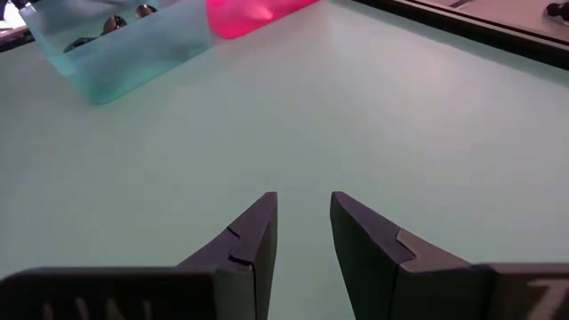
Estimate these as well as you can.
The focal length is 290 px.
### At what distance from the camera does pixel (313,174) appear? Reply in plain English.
The camera sees pixel (313,174) at a depth of 0.223 metres.

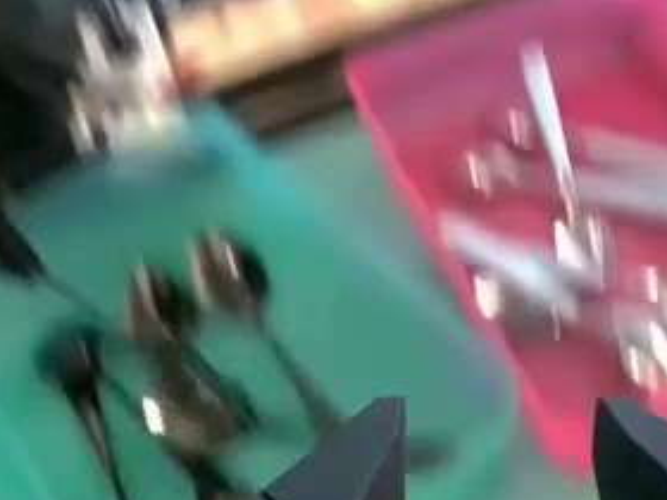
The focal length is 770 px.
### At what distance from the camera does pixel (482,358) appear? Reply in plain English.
The camera sees pixel (482,358) at a depth of 0.367 metres.

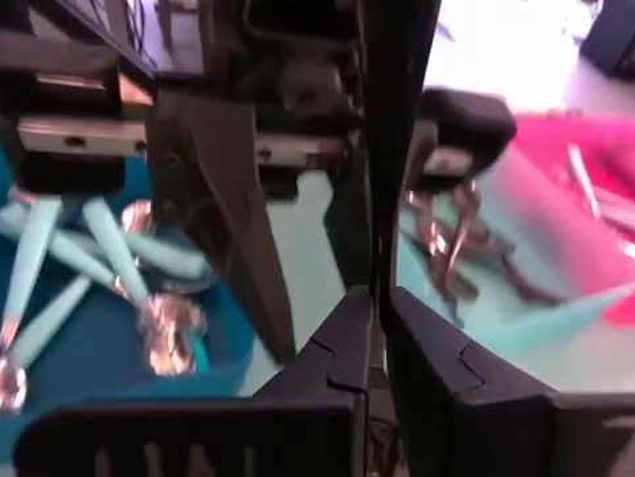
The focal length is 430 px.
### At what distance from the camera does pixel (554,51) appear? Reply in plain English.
The camera sees pixel (554,51) at a depth of 3.101 metres.

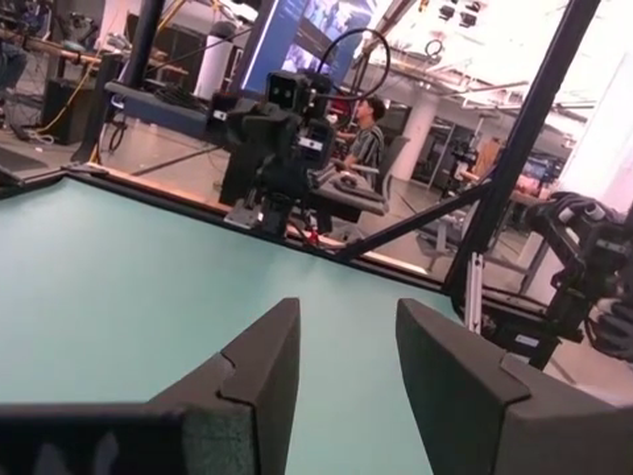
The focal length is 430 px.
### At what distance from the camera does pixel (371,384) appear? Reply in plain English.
The camera sees pixel (371,384) at a depth of 0.456 metres.

